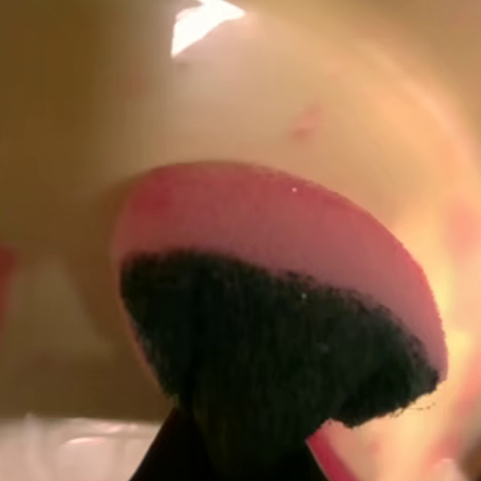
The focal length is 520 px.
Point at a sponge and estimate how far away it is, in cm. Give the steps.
Location: (281, 310)
Endpoints: (211, 163), (332, 417)
Size in pixels = √((332 - 211)² + (417 - 163)²) = 281 px
Actual size ≈ 4.3 cm
Depth = focal length × actual size / size in pixels = 520 × 4.3 / 281 = 8.0 cm
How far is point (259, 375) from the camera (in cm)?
7.0
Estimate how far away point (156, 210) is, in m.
0.080
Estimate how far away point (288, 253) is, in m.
0.081
